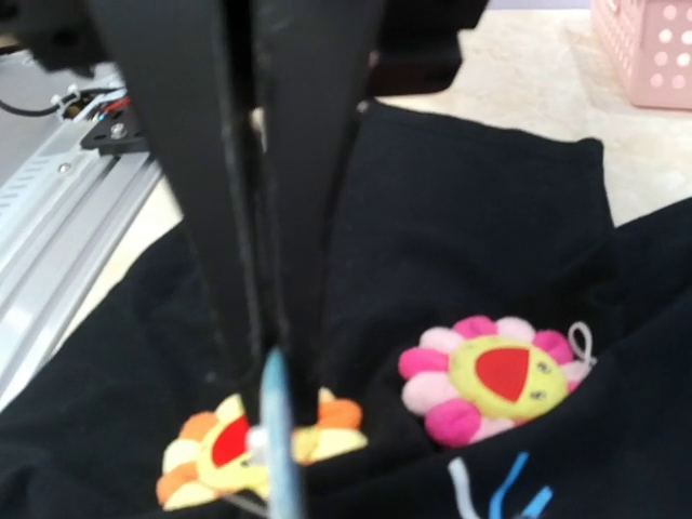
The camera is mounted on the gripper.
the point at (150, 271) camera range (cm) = 26
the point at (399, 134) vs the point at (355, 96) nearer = point at (355, 96)
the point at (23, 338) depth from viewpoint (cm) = 24
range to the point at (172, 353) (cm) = 22
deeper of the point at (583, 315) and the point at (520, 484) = point at (583, 315)
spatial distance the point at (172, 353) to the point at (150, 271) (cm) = 5
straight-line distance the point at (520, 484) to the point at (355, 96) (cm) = 12
